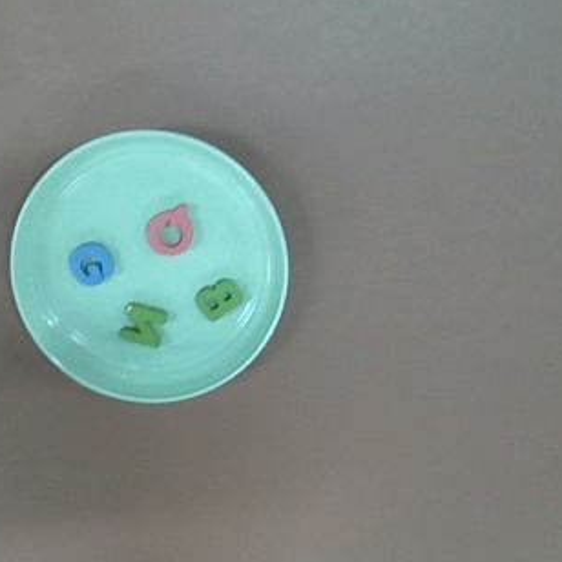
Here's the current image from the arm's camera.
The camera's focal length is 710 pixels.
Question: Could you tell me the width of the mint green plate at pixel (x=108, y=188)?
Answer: around 7.7 inches

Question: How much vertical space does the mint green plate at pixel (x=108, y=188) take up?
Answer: around 0.8 inches

